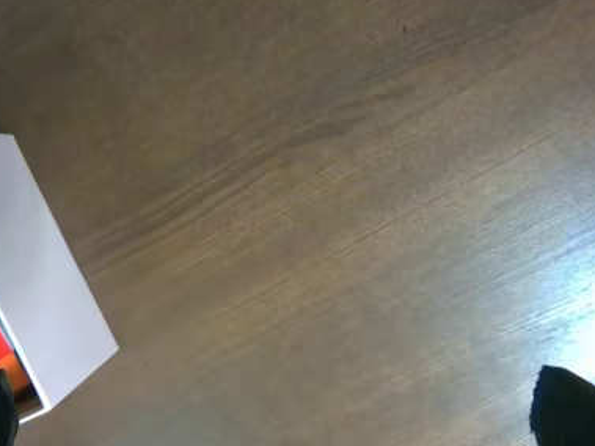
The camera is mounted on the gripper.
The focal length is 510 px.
Estimate depth: the spot at pixel <379, 415>. Report lengths in m. Round it. Number only.
0.38

Determine whether the spot at pixel <430, 107> is positioned at a distance of less than 0.3 m from the camera.
No

the spot at pixel <38, 200> further than 0.3 m from cam
Yes

In this picture, how far from the camera is the spot at pixel <83, 113>, in m? Round it. Number only.
0.37

How far does the spot at pixel <553, 82> lie from the point of view of this shot, in m? Round it. Number only.
0.35

Less than 0.2 m from the camera: is that where the spot at pixel <142, 93> is?
No

Give an estimate of the distance between the spot at pixel <38, 200> and the spot at pixel <379, 415>. Report lengths in m. Round it. Number only.
0.30

